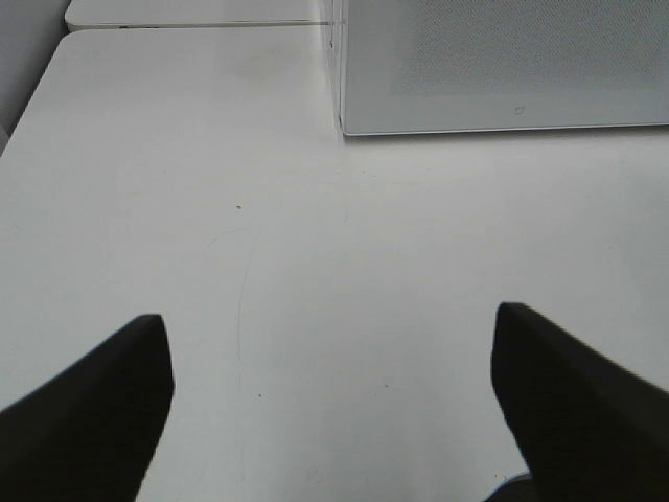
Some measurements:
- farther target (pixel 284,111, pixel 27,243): pixel 284,111
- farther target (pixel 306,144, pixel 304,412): pixel 306,144
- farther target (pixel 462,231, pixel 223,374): pixel 462,231
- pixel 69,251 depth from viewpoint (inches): 18.1
